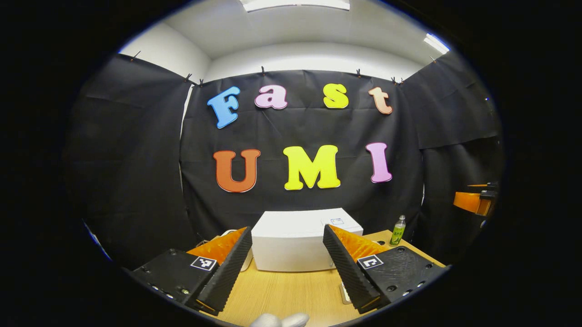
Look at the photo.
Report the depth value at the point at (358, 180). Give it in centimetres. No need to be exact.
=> approx. 80 centimetres
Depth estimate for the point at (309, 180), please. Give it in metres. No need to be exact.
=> approx. 0.82 metres
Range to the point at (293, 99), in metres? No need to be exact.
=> approx. 0.85 metres
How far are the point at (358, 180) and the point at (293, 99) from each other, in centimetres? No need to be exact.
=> approx. 71 centimetres
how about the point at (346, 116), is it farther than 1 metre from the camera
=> no
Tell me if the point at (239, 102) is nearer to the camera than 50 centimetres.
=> no
